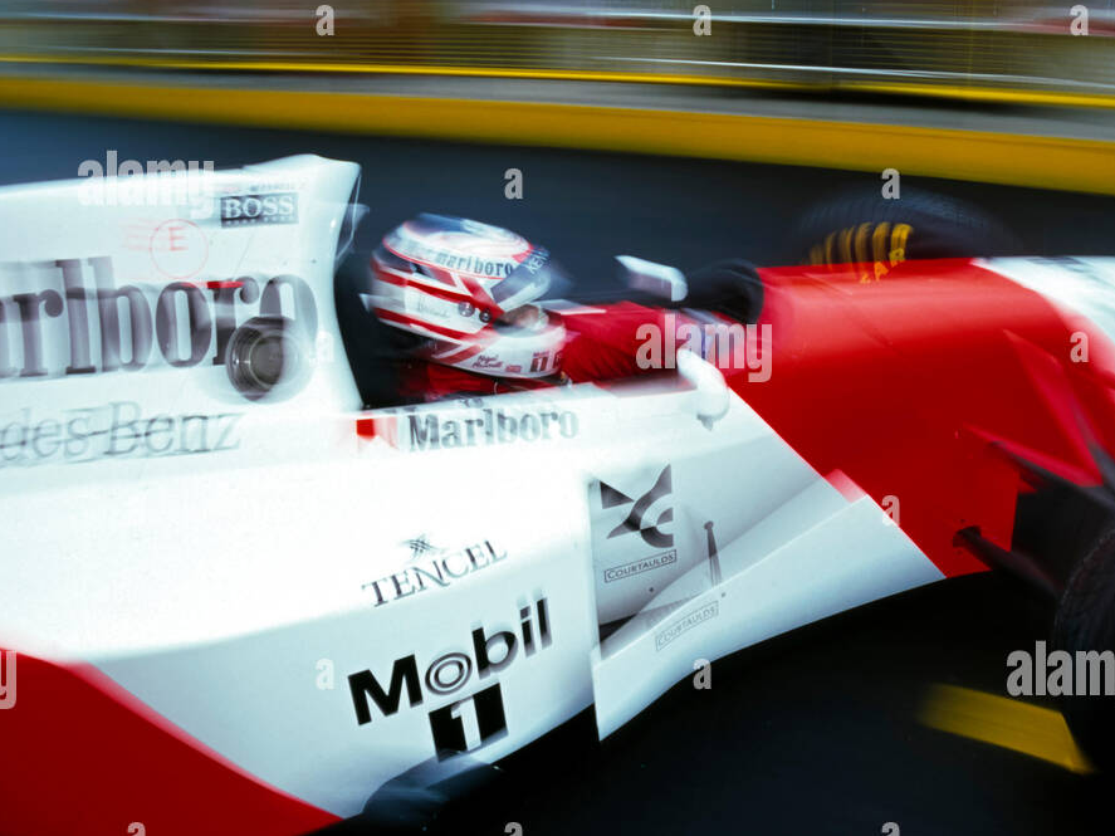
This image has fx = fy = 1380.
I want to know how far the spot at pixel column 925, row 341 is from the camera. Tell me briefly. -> I'd say 6.8 feet.
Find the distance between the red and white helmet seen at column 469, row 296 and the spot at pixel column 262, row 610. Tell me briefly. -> The distance is about 1.9 feet.
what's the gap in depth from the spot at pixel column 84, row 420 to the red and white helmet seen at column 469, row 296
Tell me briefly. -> Approximately 0.9 feet.
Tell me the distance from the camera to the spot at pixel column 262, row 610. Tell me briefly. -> 5.4 feet or so.
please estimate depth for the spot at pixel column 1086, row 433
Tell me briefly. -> Somewhere near 6.6 feet.
